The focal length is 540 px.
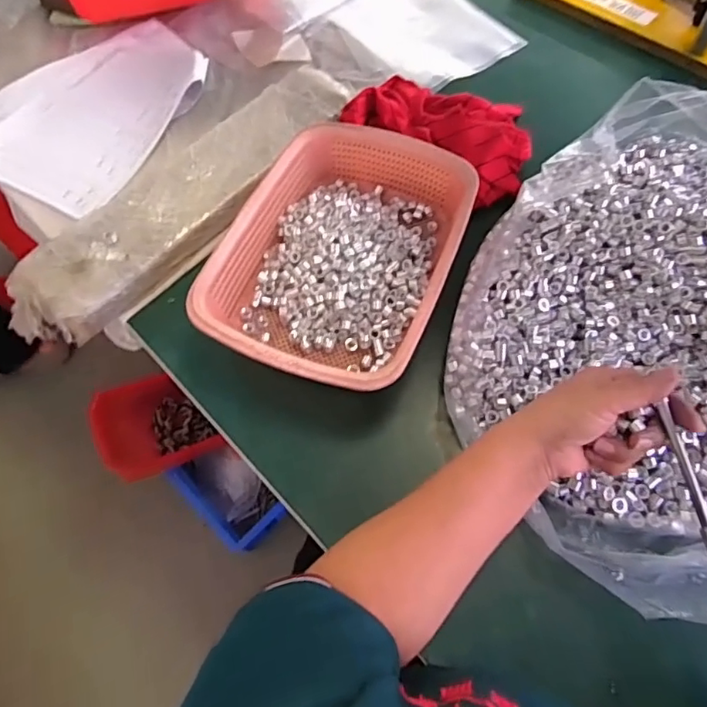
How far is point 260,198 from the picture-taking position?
0.561 metres

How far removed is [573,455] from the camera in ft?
1.375

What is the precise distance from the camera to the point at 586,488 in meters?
0.472

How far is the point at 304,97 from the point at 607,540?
597 millimetres

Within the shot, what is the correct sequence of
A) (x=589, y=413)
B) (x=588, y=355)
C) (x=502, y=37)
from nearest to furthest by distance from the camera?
1. (x=589, y=413)
2. (x=588, y=355)
3. (x=502, y=37)

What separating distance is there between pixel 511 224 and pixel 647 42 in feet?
1.373

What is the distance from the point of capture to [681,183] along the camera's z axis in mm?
542

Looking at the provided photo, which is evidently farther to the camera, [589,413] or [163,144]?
[163,144]

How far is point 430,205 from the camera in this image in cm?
61.9

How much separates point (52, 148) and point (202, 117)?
0.618 feet

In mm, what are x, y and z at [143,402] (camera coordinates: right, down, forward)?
(-426, 92, 1136)

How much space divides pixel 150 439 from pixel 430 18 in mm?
937

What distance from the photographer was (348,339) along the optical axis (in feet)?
1.784

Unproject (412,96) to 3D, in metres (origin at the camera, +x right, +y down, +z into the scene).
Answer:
(0.077, -0.332, 0.653)

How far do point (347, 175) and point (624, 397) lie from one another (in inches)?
15.82

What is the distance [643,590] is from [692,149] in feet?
1.474

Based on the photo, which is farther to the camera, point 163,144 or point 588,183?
point 163,144

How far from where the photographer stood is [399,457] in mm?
558

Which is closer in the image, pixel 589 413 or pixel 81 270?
pixel 589 413

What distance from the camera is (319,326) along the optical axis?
55.1cm

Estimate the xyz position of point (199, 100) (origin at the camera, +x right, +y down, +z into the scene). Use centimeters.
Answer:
(-21.0, -35.0, 71.5)

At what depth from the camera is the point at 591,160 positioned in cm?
57.3

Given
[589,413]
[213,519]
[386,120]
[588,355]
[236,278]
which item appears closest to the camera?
[589,413]
